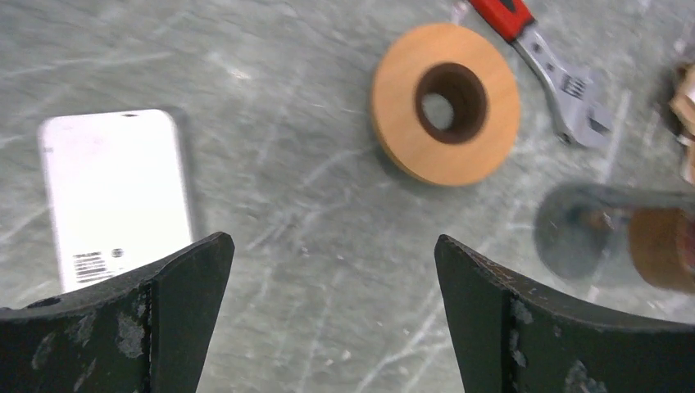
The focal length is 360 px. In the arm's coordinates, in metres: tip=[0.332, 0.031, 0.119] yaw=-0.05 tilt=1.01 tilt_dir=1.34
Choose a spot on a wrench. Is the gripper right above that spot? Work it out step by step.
Wrench: pixel (583, 118)
Going straight down, the gripper lands at: (296, 236)
Gap right in the image ~ 0.241 m
Gap up in the image ~ 0.103 m
Image right, in the arm's axes = (cos(yaw), sin(yaw)) = (cos(-0.05), sin(-0.05)) = (0.999, -0.050)
Image up, in the arm's axes = (-sin(yaw), cos(yaw)) = (0.050, 0.999)
Move = gap right * image right + gap up * image up = 0.241 * (0.999, -0.050) + 0.103 * (0.050, 0.999) = (0.246, 0.091) m
Goal = tip + move = (0.332, 0.031) + (0.246, 0.091) = (0.578, 0.122) m
Distance to move = sqrt(0.246**2 + 0.091**2) = 0.262 m
Lined up (within 0.02 m)? 0.262 >= 0.02, so no
